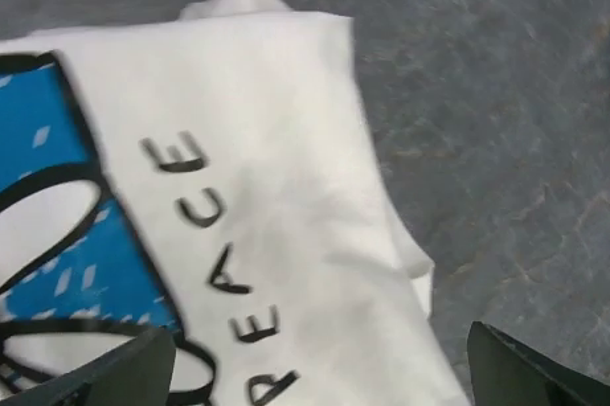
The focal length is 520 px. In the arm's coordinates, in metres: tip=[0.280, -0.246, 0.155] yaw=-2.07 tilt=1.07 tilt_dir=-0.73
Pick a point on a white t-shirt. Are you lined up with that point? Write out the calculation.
White t-shirt: at (107, 183)
Spot straight below the gripper: (240, 342)
Offset right in the image ≈ -0.060 m
Offset up in the image ≈ 0.069 m
Image right, in the arm's axes = (cos(yaw), sin(yaw)) = (cos(-2.07), sin(-2.07)) = (-0.479, -0.878)
Image up, in the arm's axes = (-sin(yaw), cos(yaw)) = (0.878, -0.479)
Move = offset right × image right + offset up × image up = -0.060 × (-0.479, -0.878) + 0.069 × (0.878, -0.479) = (0.089, 0.020) m
Target = tip + move = (0.280, -0.246) + (0.089, 0.020) = (0.369, -0.226) m
Length of the move = √(0.089² + 0.020²) = 0.091 m
Lined up (within 0.02 m)? 0.091 ≥ 0.02, so no
